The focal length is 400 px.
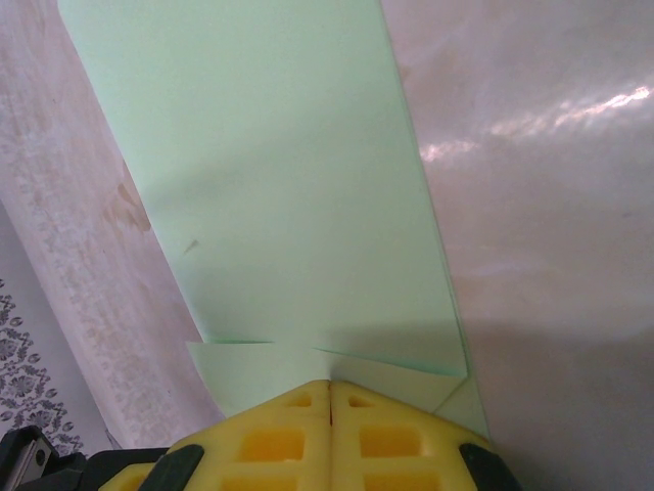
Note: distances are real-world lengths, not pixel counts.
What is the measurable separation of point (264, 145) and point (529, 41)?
0.166 ft

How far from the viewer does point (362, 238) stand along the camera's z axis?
69mm

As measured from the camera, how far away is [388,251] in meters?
0.066

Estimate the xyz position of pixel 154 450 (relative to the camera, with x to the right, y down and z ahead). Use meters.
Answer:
(-0.064, 0.074, 0.148)

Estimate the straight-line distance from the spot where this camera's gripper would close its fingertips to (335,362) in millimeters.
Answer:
11

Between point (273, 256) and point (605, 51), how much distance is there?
70 mm

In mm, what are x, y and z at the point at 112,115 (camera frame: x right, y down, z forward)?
(-71, -45, 132)

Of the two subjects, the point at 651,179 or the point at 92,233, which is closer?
the point at 651,179

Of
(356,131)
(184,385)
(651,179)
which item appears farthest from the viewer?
(184,385)

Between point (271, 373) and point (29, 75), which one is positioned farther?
point (29, 75)

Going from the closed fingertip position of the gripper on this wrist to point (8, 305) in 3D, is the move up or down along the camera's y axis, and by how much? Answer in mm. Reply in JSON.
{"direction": "down", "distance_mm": 43}

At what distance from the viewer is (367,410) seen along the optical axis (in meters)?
0.075

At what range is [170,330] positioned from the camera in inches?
6.86

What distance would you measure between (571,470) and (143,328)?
20.2cm

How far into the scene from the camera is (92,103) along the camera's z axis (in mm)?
143

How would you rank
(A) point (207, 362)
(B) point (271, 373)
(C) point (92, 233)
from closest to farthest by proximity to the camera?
1. (B) point (271, 373)
2. (A) point (207, 362)
3. (C) point (92, 233)

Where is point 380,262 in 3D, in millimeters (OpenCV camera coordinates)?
(9, 2, 68)

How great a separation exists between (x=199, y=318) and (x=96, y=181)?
84 millimetres

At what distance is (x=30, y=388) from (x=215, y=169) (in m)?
0.662

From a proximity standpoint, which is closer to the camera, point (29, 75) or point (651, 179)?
point (651, 179)

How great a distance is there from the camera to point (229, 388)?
0.480ft

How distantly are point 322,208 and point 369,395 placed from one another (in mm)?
39

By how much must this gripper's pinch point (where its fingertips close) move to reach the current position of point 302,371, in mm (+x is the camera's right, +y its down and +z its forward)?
(-7, -4, 8)

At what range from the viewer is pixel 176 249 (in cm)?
13.4

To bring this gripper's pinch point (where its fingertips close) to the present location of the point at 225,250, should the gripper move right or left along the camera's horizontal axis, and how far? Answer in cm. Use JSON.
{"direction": "left", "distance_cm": 2.8}

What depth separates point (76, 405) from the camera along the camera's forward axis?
0.607m

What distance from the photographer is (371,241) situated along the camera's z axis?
68 mm
